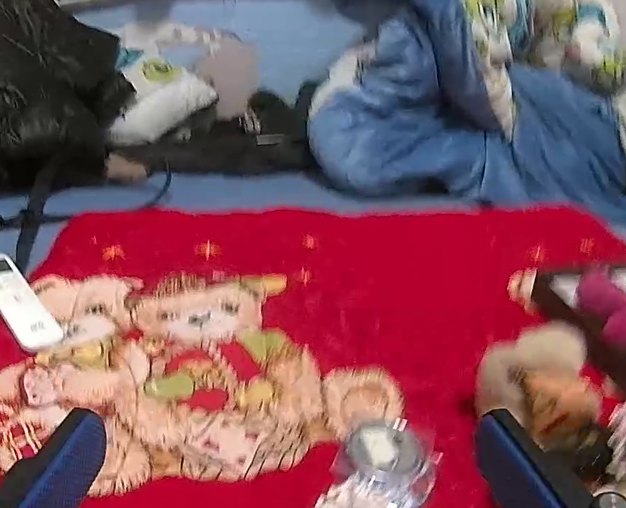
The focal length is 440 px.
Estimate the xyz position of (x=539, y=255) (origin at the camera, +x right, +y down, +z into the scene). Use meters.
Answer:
(0.331, -0.002, 0.577)

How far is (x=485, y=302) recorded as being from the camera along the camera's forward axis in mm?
465

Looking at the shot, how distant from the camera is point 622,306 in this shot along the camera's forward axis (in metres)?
0.365

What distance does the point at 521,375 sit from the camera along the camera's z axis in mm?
276

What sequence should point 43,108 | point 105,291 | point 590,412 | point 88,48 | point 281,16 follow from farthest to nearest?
point 281,16, point 88,48, point 43,108, point 105,291, point 590,412

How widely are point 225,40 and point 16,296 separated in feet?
3.300

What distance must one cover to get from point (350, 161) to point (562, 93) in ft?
1.759

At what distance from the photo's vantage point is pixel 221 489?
0.232 m

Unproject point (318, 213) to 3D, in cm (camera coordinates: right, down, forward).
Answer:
(0.8, -6.2, 66.1)

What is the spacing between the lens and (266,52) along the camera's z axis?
3.771 feet

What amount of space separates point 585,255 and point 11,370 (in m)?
0.746

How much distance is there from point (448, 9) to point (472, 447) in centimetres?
71.4

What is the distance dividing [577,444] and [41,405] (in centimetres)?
39.0

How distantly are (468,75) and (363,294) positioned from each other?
1.696 ft

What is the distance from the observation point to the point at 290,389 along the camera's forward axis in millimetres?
327

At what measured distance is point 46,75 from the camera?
28.64 inches

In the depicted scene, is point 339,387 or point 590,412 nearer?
point 590,412

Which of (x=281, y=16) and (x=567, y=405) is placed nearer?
(x=567, y=405)

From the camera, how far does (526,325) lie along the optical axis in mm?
425

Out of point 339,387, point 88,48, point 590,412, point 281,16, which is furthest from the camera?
point 281,16

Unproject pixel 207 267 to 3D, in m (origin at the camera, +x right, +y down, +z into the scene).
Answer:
(-0.121, 0.015, 0.495)

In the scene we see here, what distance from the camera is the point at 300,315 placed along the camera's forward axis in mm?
425

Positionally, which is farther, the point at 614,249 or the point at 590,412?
the point at 614,249
